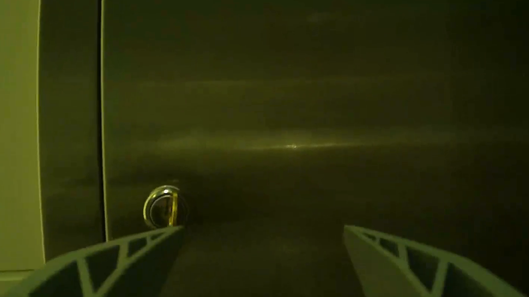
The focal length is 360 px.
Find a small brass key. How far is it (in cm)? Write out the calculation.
Position in the image: (167, 211)
Endpoints: (143, 210), (184, 203)
Span in pixels = √((184 - 143)² + (210 - 203)²) = 42 px
Real span ≈ 1.8 cm
Distance = focal length · real span / span in pixels = 360 · 1.8 / 42 = 15.4 cm
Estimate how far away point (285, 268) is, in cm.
17.8
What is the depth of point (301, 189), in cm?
18.1
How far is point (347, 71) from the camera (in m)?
0.191
